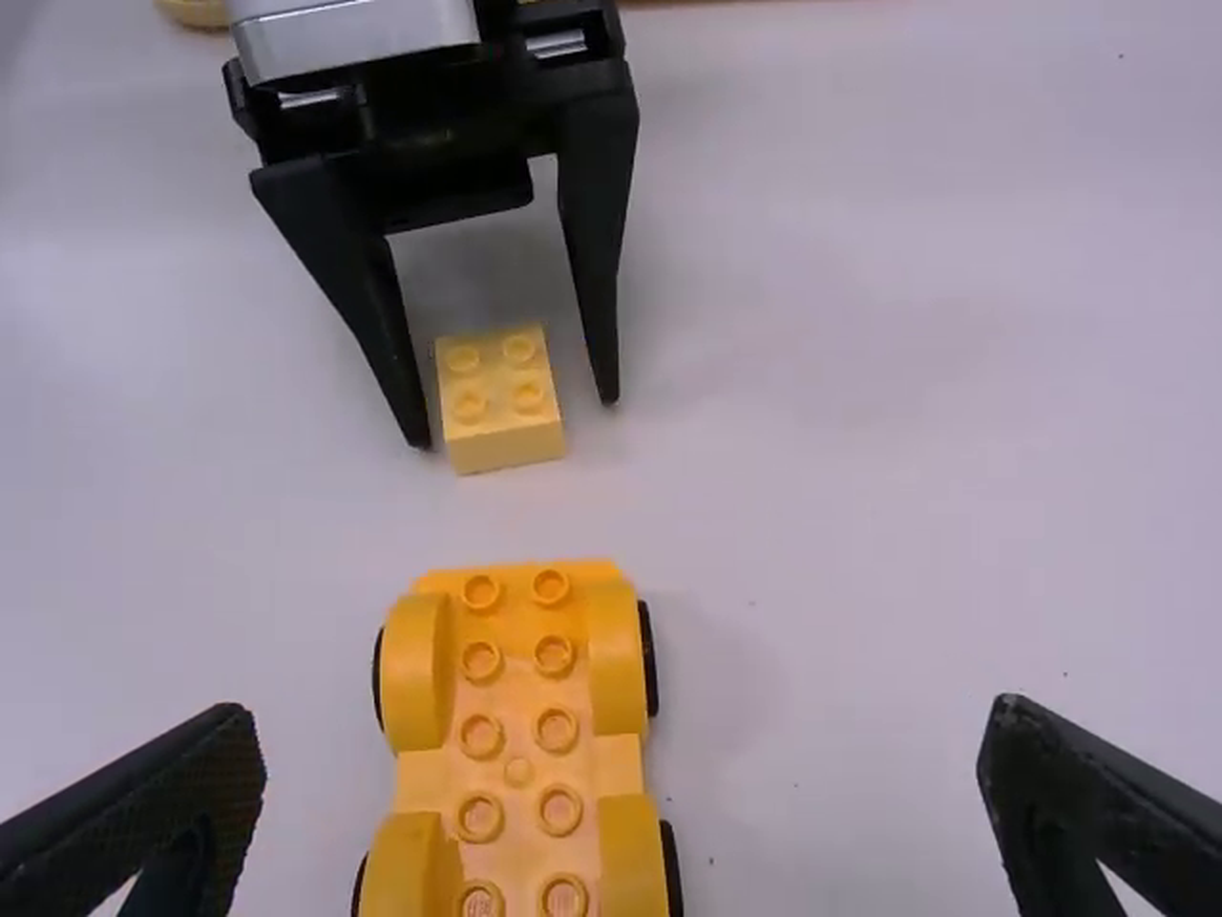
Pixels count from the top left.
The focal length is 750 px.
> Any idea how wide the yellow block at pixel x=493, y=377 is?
It measures about 32 mm.
